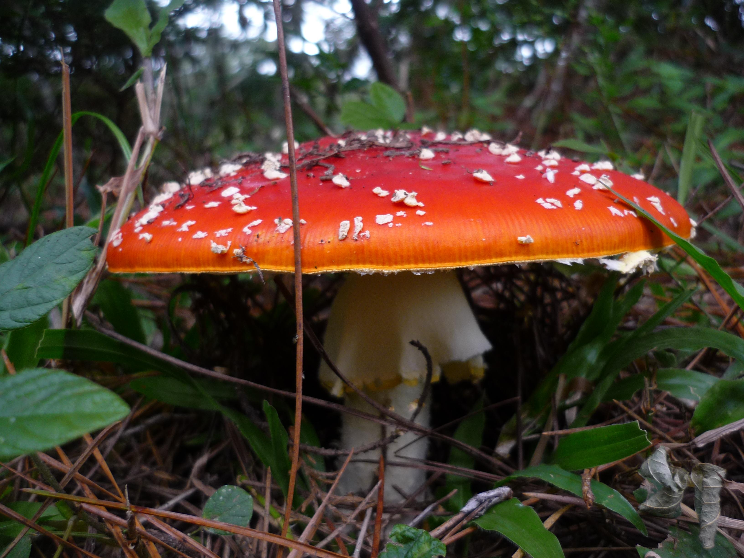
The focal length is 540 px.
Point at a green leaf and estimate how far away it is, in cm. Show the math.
Pixel: (574, 487)
Endpoints: (518, 471), (644, 526)
Size in the image = √((644 − 518)² + (526 − 471)²) = 137 px
Physical size ≈ 3.2 cm
Distance from the camera = focal length × physical size / size in the image = 540 × 3.2 / 137 = 12.6 cm
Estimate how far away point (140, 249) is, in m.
0.13
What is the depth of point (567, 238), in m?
0.12
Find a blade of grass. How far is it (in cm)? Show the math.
Pixel: (53, 162)
Endpoints: (26, 244), (109, 119)
Size in the image = √((109 − 26)² + (244 − 119)²) = 150 px
Physical size ≈ 4.8 cm
Distance from the camera = focal length × physical size / size in the image = 540 × 4.8 / 150 = 17.3 cm
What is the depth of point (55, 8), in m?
0.22
